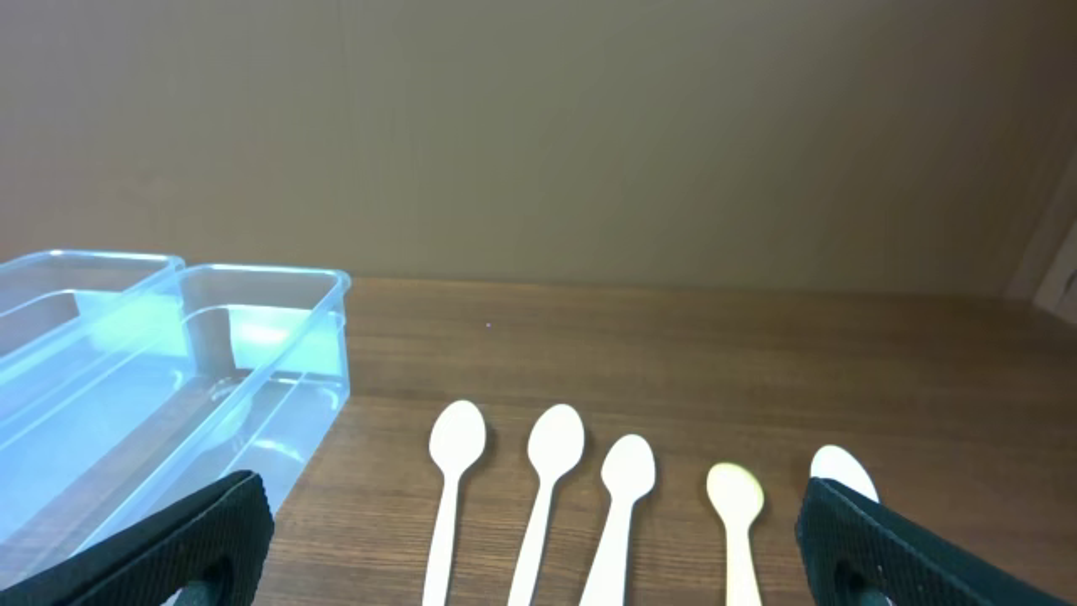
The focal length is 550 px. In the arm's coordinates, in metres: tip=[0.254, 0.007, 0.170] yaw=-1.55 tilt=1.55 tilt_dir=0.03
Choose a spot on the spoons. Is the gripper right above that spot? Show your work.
Spoons: pixel (552, 455)
Going straight down, the gripper lands: below the picture
Offset right in the picture ≈ 0.014 m
Offset up in the picture ≈ 0.210 m
Picture right, in the arm's axes = (cos(yaw), sin(yaw)) = (cos(-1.55), sin(-1.55)) = (0.021, -1.000)
Picture up, in the arm's axes = (-sin(yaw), cos(yaw)) = (1.000, 0.021)
Move = offset right × picture right + offset up × picture up = 0.014 × (0.021, -1.000) + 0.210 × (1.000, 0.021) = (0.210, -0.010) m
Goal = tip + move = (0.254, 0.007) + (0.210, -0.010) = (0.464, -0.003) m
Length of the move = √(0.210² + (-0.010)²) = 0.210 m
Lined up (within 0.02 m)? 0.210 ≥ 0.02, so no
